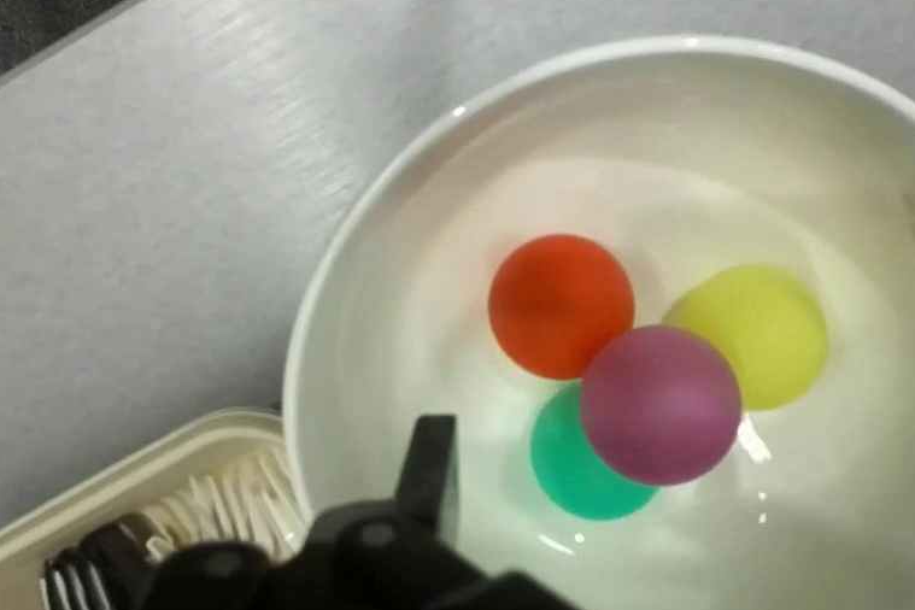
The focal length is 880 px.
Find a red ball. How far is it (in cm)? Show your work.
Pixel: (562, 297)
Edges: (505, 352), (609, 253)
Span in pixels = √((609 - 505)² + (352 - 253)²) = 144 px
Physical span ≈ 4.2 cm
Distance from the camera = focal length × physical span / span in pixels = 880 × 4.2 / 144 = 25.7 cm
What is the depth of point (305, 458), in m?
0.214
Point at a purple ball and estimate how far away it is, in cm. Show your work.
Pixel: (658, 381)
Edges: (603, 349), (716, 462)
Span in pixels = √((716 - 603)² + (462 - 349)²) = 160 px
Physical span ≈ 4.1 cm
Distance from the camera = focal length × physical span / span in pixels = 880 × 4.1 / 160 = 22.5 cm
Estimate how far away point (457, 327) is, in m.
0.264
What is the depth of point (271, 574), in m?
0.111
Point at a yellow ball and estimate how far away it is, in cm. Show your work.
Pixel: (750, 309)
Edges: (710, 278), (811, 384)
Span in pixels = √((811 - 710)² + (384 - 278)²) = 146 px
Physical span ≈ 4.2 cm
Distance from the camera = focal length × physical span / span in pixels = 880 × 4.2 / 146 = 25.3 cm
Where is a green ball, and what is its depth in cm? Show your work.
Pixel: (584, 487)
Edges: (541, 411), (620, 517)
Span in pixels = √((620 - 541)² + (517 - 411)²) = 132 px
Physical span ≈ 4.1 cm
Distance from the camera = focal length × physical span / span in pixels = 880 × 4.1 / 132 = 27.3 cm
